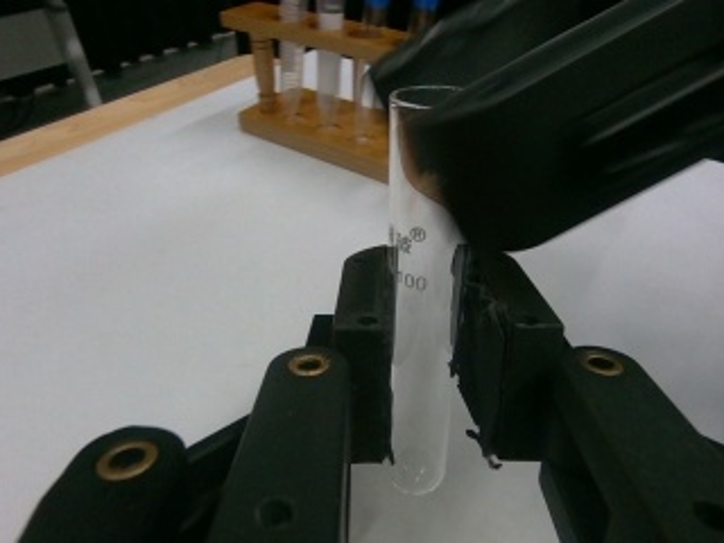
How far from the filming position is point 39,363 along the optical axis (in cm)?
22.1

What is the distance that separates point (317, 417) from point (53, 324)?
0.740ft

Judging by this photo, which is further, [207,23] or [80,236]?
[207,23]

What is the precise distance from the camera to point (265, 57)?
1.144ft

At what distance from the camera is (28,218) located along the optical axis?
300 millimetres

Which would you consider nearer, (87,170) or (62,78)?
(87,170)

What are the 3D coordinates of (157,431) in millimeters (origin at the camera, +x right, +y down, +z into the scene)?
(-26, 20, 64)

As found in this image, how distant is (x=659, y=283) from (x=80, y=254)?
31.6 centimetres

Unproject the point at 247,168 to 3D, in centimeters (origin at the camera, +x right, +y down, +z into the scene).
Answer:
(-7.9, -7.1, 34.4)

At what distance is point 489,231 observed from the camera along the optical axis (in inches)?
3.03

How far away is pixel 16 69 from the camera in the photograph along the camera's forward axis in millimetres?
1458

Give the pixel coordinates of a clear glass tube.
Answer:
[424, 372]

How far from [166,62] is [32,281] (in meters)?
2.257

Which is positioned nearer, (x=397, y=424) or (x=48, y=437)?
(x=397, y=424)

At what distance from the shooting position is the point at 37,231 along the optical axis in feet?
0.953

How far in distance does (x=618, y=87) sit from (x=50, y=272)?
284 millimetres

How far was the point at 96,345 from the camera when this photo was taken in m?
0.228

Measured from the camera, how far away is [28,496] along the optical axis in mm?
177
